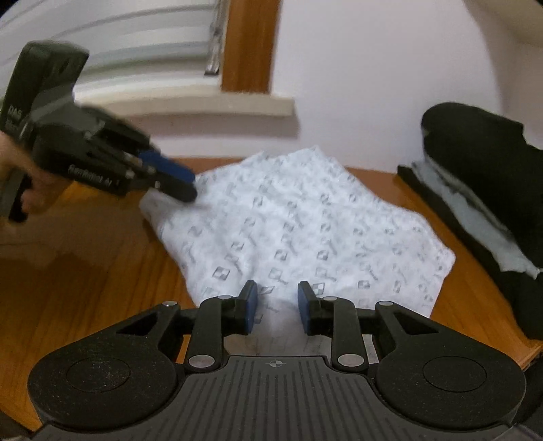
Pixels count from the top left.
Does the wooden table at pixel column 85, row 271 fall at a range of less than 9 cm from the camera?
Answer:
no
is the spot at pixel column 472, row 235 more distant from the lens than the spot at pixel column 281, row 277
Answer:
yes
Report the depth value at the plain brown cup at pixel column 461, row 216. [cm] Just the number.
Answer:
not in the image
